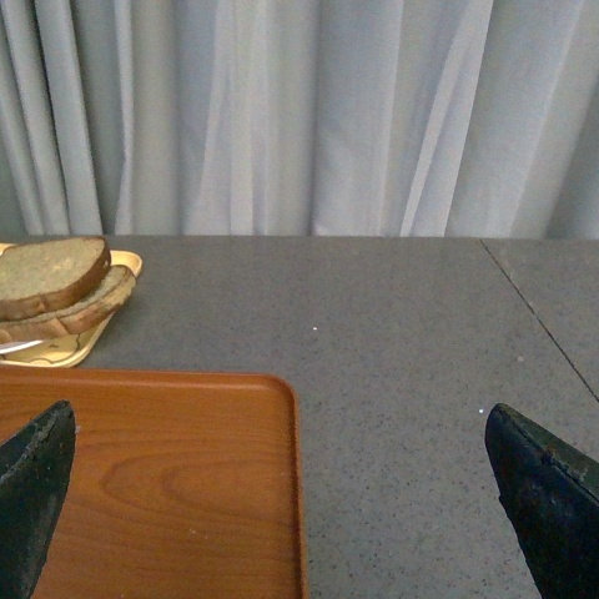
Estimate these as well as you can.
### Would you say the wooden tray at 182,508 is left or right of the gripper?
To reach the wooden tray at 182,508, the hand has to go left.

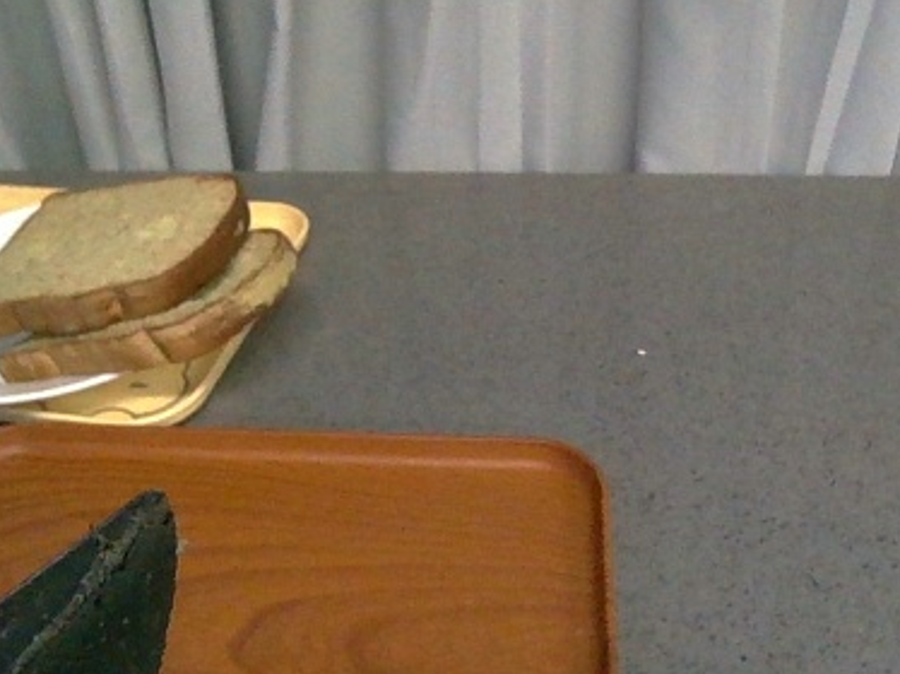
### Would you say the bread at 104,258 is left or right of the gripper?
To reach the bread at 104,258, the hand has to go left.

